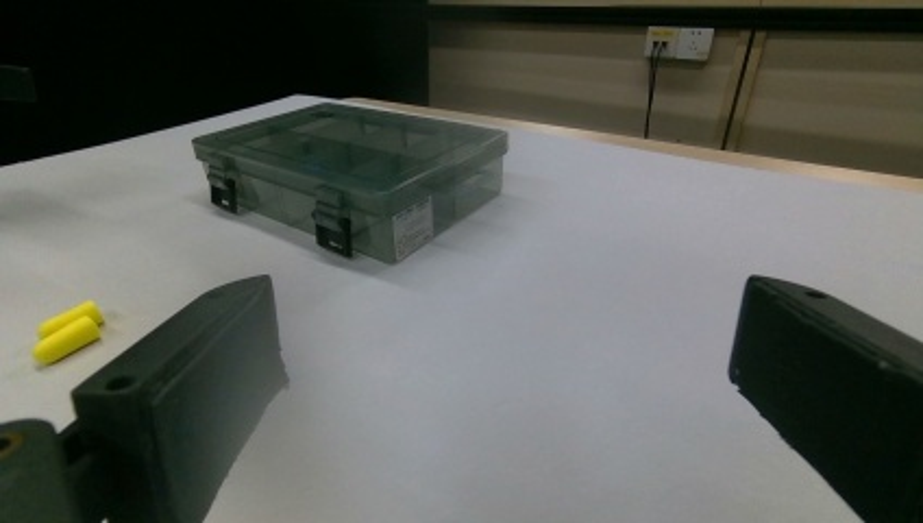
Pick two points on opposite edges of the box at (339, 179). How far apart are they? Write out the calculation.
Real size ≈ 21.0 cm
Endpoints: (196, 157), (482, 202)
Size in the image = sqrt((482 - 196)^2 + (202 - 157)^2) = 290 px
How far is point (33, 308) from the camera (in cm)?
25.0
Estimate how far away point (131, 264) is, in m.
0.285
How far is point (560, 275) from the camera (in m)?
0.263
